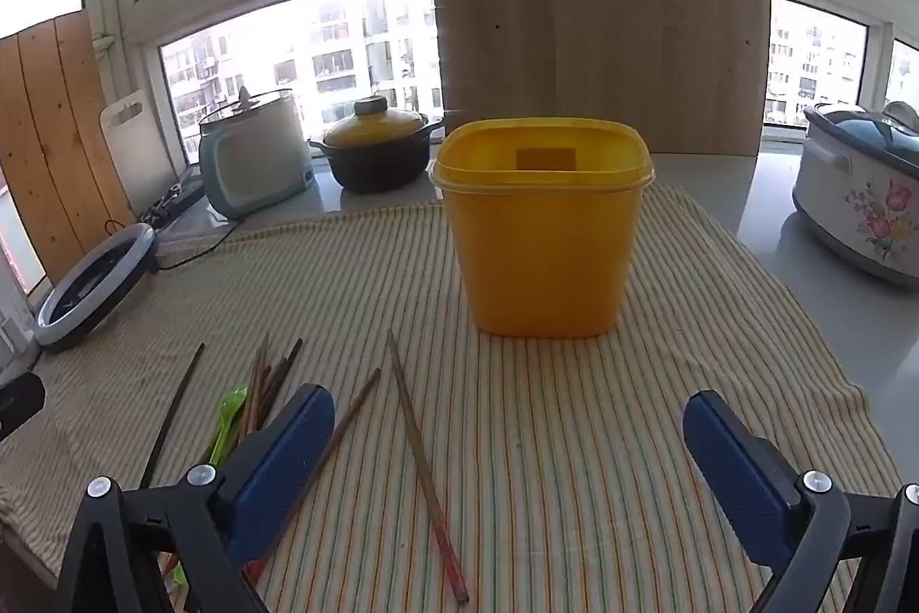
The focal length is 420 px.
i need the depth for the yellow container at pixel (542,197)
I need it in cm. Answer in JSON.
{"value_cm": 24.2}

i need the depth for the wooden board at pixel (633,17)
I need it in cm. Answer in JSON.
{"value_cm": 53.9}

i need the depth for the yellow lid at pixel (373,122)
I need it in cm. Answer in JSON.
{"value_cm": 53.8}

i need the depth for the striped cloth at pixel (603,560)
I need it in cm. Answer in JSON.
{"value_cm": 18.2}

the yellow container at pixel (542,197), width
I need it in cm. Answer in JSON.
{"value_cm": 12.0}

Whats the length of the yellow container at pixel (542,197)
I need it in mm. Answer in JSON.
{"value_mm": 173}

